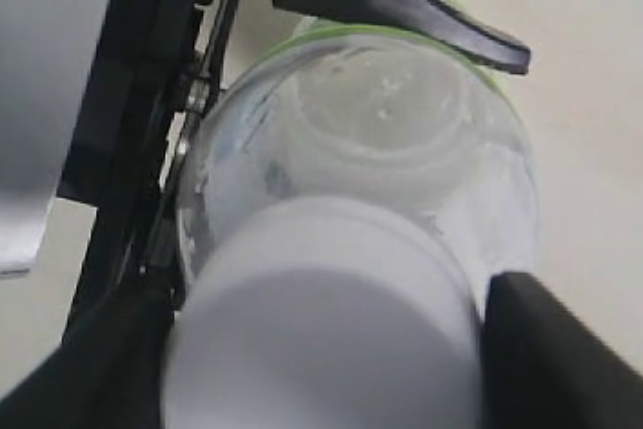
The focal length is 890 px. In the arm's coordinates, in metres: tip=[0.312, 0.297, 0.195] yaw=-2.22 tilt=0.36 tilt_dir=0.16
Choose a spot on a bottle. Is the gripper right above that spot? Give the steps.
Bottle: at (333, 382)
Spot straight below the gripper: (332, 343)
Error right in the image ≈ 0.004 m
Error up in the image ≈ 0.003 m
Image right, in the arm's axes = (cos(yaw), sin(yaw)) = (cos(-2.22), sin(-2.22)) = (-0.605, -0.797)
Image up, in the arm's axes = (-sin(yaw), cos(yaw)) = (0.797, -0.605)
Move = error right × image right + error up × image up = 0.004 × (-0.605, -0.797) + 0.003 × (0.797, -0.605) = (0.000, -0.005) m
Target = tip + move = (0.312, 0.297) + (0.000, -0.005) = (0.312, 0.292) m
Distance to move = √(0.000² + (-0.005)²) = 0.005 m
Lined up (within 0.02 m)? 0.005 < 0.02, so yes
